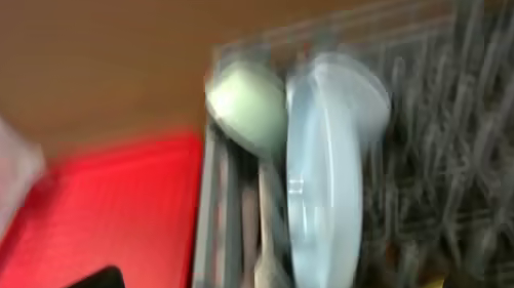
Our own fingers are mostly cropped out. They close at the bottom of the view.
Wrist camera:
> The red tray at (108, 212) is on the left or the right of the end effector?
left
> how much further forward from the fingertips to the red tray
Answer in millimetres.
306
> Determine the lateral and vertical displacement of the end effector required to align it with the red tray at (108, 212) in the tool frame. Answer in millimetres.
241 to the left, 180 down
